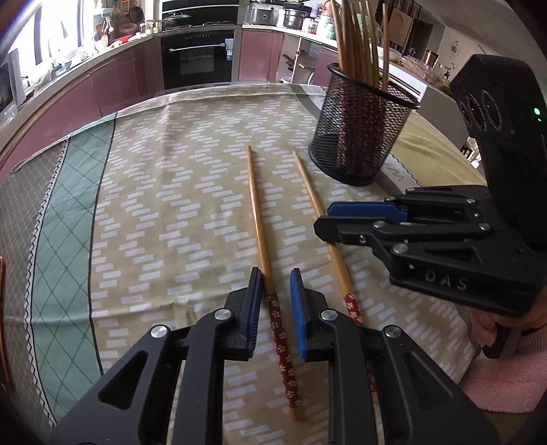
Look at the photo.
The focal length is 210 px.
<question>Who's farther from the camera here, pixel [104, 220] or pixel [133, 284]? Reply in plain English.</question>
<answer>As for pixel [104, 220] and pixel [133, 284], the farther away is pixel [104, 220].</answer>
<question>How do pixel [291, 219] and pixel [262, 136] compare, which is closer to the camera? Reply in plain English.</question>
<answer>For pixel [291, 219] versus pixel [262, 136], closer to the camera is pixel [291, 219].</answer>
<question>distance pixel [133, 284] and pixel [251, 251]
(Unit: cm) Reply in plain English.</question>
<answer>In the real scene, pixel [133, 284] and pixel [251, 251] are separated by 8.3 cm, point to point.</answer>
